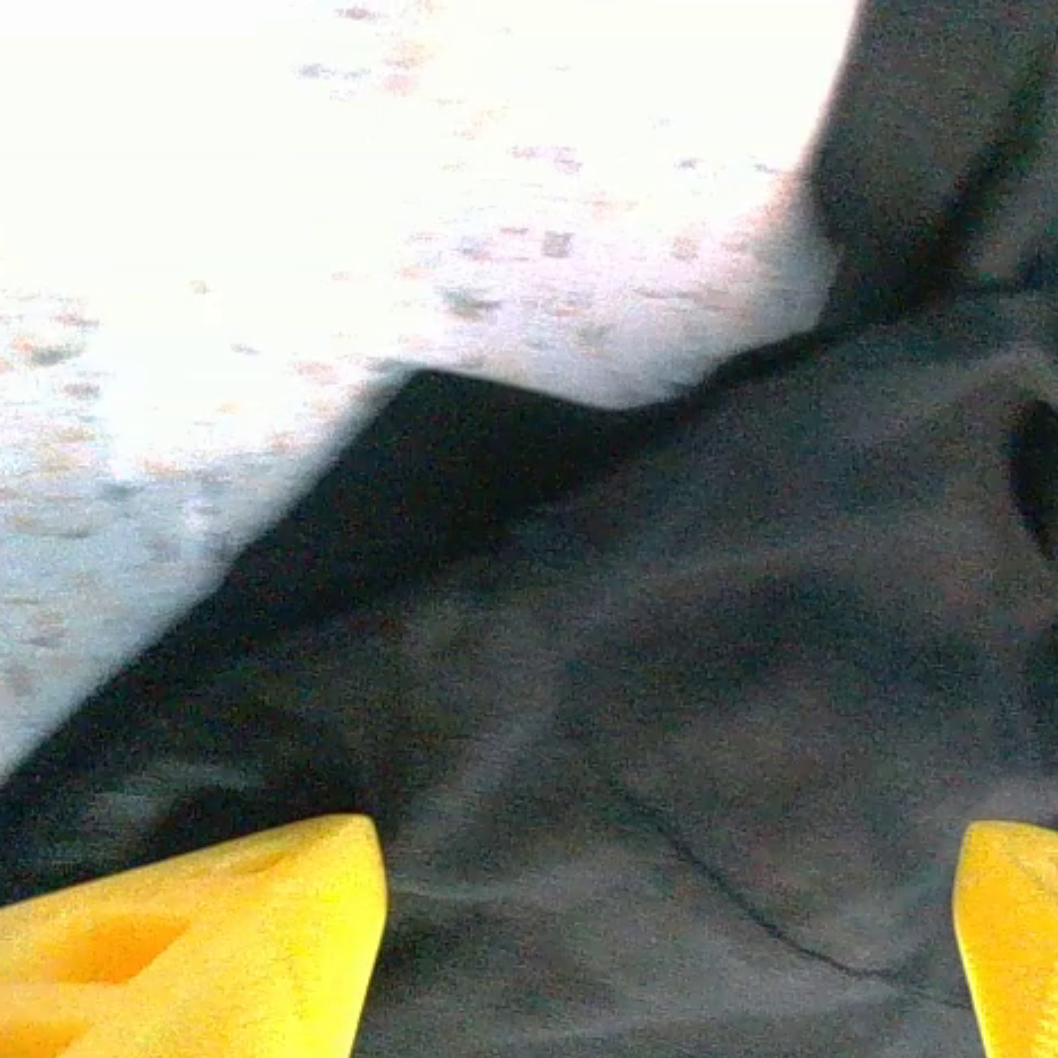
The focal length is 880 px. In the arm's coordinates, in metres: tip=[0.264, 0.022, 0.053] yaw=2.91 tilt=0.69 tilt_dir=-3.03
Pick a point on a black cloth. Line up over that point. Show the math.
Black cloth: pixel (672, 683)
Going straight down, the gripper lands at: (539, 763)
Offset right in the picture: about 0.021 m
Offset up in the picture: about 0.006 m
Picture right, in the arm's axes = (cos(yaw), sin(yaw)) = (cos(2.91), sin(2.91)) = (-0.973, 0.230)
Picture up, in the arm's axes = (-sin(yaw), cos(yaw)) = (-0.230, -0.973)
Move = offset right * picture right + offset up * picture up = 0.021 * (-0.973, 0.230) + 0.006 * (-0.230, -0.973) = (-0.022, -0.001) m
New position = tip + move = (0.264, 0.022) + (-0.022, -0.001) = (0.242, 0.021) m
Length of the move = sqrt((-0.022)^2 + (-0.001)^2) = 0.022 m
Lined up already (within 0.02 m)? 0.022 >= 0.02, so no
